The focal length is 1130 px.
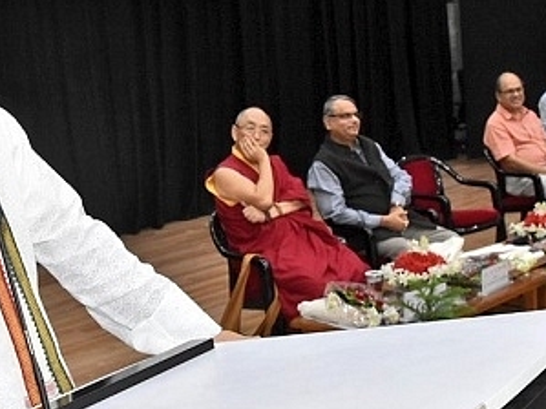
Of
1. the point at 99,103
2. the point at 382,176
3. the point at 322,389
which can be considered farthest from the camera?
the point at 99,103

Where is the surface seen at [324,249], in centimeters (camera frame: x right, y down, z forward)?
(21, 19, 475)

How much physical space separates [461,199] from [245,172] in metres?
4.44

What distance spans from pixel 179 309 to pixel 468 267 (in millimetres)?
2953

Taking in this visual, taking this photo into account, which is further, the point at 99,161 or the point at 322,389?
the point at 99,161

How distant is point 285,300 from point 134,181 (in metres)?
4.03

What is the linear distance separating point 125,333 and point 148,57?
7.12 metres

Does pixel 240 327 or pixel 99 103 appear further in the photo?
pixel 99 103

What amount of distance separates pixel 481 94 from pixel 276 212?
6.71 metres

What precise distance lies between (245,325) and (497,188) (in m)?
1.79

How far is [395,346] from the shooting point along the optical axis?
3.64 feet

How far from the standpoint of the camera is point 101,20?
8038 millimetres

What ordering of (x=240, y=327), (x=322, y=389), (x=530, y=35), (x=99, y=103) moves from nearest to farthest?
(x=322, y=389)
(x=240, y=327)
(x=99, y=103)
(x=530, y=35)

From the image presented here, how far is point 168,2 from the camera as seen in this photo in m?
8.48

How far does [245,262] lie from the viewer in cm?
422

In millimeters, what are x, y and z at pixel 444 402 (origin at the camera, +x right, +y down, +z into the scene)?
(133, 154, 890)

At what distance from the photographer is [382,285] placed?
4.15m

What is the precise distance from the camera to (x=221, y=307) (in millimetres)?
5628

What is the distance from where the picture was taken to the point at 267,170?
4.73 metres

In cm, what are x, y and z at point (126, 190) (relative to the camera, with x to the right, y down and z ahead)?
(-108, -10, 834)

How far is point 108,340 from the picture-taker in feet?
17.1

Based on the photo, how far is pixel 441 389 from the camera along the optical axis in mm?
926

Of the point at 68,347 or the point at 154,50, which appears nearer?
the point at 68,347
